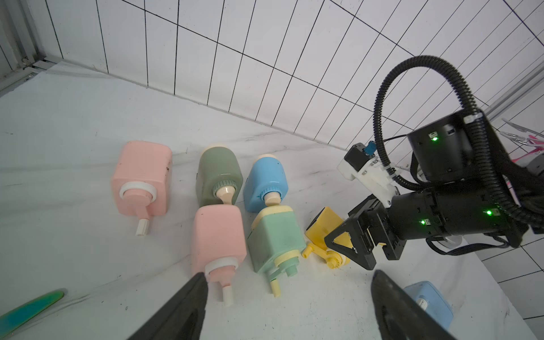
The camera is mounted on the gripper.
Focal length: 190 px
From the camera, how far is the spot at pixel [236, 176] (cm)? Roughly is fine. -> approx. 28 cm
what is distance of the spot at pixel [370, 329] to the camera
In cm, please. Roughly is fine. -> approx. 30 cm
If I drew a straight line from the spot at pixel [354, 60] to the pink sharpener @ [217, 238], how long would it be (cm)? Roughly is fine. -> approx. 50 cm
how far away is the pink sharpener @ [217, 238] from the camera in this shot
In cm, please. Roughly is fine. -> approx. 21 cm
Camera-wise, the spot at pixel [457, 58] or the spot at pixel [344, 314], which is closer? -> the spot at pixel [344, 314]
Depth reading at the spot at pixel [297, 88] (cm)? Roughly is fine. -> approx. 51 cm
